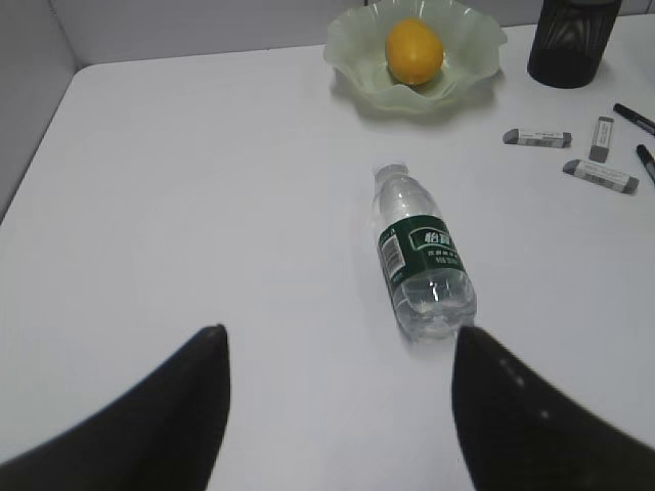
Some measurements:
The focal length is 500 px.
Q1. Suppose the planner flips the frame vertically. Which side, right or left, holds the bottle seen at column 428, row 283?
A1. Right

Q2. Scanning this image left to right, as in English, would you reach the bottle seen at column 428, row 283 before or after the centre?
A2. After

